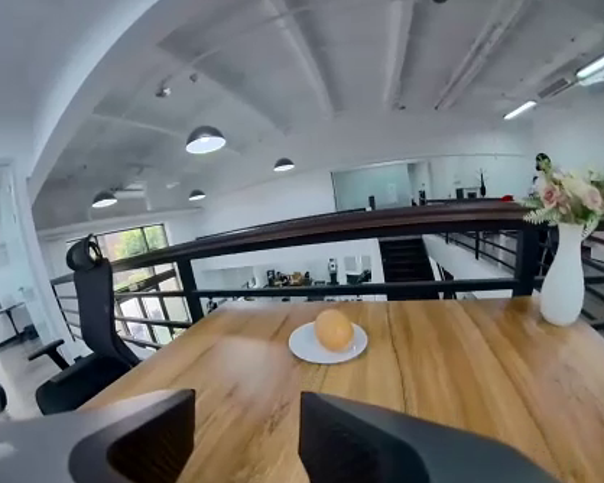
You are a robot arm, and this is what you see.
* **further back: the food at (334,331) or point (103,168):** point (103,168)
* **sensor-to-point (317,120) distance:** 18.8 feet
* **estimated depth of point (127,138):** 11.6 feet
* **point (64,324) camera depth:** 4.4 feet
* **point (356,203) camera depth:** 21.3 feet
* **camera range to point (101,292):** 2.5 feet
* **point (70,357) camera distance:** 4.2 feet
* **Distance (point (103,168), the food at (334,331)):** 20.4 feet
